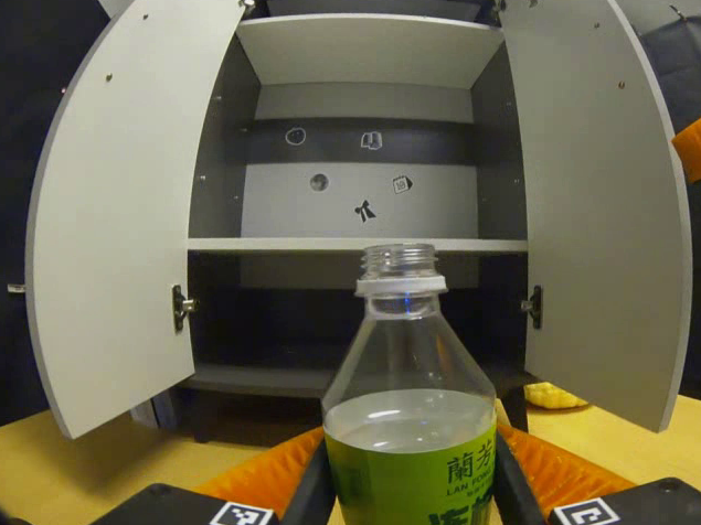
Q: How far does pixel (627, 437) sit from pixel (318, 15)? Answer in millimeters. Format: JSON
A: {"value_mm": 946}
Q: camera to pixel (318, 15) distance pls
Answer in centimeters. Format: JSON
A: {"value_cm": 48.3}
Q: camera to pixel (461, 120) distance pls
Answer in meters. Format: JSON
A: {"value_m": 0.710}
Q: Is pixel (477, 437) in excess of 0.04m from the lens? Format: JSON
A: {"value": true}
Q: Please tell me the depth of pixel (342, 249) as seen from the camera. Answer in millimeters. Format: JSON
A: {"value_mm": 437}
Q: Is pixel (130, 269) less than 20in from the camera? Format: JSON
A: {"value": true}
